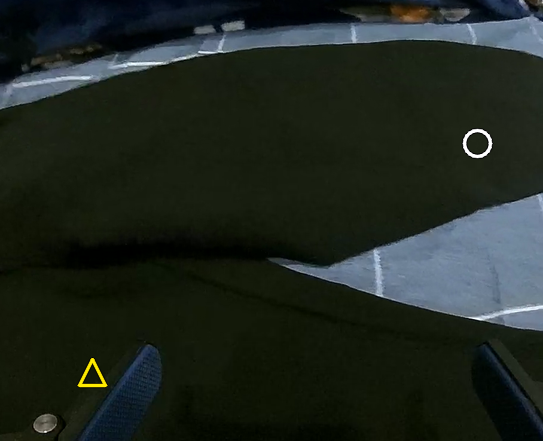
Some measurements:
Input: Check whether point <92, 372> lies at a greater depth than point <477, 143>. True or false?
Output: false
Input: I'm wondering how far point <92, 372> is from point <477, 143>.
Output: roughly 27.9 cm
